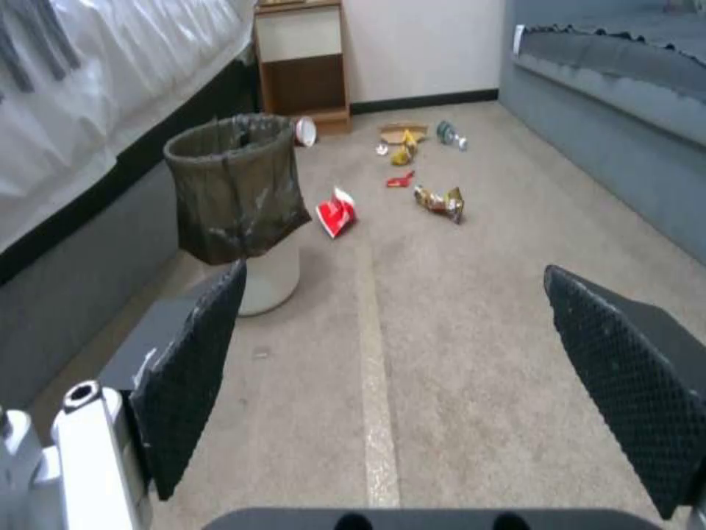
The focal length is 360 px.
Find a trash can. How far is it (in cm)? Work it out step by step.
Pixel: (241, 208)
Edges: (178, 227), (303, 203)
Apparent size = √((303 − 178)² + (227 − 203)²) = 127 px
Actual size ≈ 24.1 cm
Depth = focal length × actual size ÷ apparent size = 360 × 24.1 ÷ 127 = 68.3 cm
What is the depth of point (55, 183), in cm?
54.3
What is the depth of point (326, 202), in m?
1.050
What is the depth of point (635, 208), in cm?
90.6
